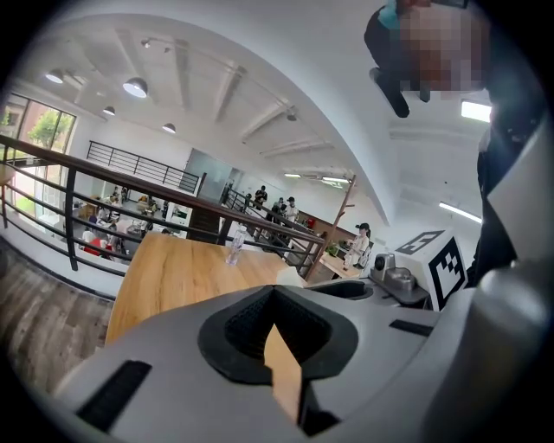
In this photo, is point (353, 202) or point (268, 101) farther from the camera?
point (353, 202)

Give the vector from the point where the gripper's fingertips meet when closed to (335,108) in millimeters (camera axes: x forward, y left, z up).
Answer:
(871, -590, 1178)

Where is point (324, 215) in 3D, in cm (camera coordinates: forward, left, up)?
(527.3, -206.5, 29.7)

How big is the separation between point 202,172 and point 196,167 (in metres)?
0.39

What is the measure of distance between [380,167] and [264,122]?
3407mm

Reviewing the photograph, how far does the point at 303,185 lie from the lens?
625.3 centimetres

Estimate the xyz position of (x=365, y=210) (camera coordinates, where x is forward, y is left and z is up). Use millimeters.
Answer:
(4113, -3241, 408)

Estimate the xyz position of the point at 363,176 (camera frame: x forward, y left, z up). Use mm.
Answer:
(1627, -1293, 670)

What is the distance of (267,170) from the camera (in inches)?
248.64

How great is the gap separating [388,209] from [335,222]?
9.370 ft

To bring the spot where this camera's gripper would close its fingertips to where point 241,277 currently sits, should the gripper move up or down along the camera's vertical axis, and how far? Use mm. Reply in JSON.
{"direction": "down", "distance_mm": 227}

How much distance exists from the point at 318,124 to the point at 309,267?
1.70m

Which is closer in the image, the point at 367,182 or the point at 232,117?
the point at 367,182

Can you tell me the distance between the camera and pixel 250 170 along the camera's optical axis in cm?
595.9

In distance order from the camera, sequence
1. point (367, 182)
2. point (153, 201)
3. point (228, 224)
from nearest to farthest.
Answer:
1. point (228, 224)
2. point (367, 182)
3. point (153, 201)

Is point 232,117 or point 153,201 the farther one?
point 153,201

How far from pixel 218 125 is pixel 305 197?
5.04 metres

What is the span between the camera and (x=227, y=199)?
561.7cm

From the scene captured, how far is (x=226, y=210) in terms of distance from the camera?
0.93 metres

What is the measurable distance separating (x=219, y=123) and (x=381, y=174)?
19.356 ft

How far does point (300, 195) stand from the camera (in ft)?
20.52

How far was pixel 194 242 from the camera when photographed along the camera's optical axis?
704 mm

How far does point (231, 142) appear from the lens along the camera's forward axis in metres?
5.06

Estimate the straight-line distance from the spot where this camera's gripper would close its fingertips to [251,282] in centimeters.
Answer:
58.0

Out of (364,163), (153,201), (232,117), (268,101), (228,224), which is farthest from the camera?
(153,201)

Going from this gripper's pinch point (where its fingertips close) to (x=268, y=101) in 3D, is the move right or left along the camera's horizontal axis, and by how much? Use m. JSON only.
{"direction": "left", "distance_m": 0.166}

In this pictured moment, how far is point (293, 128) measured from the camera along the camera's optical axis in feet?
11.15
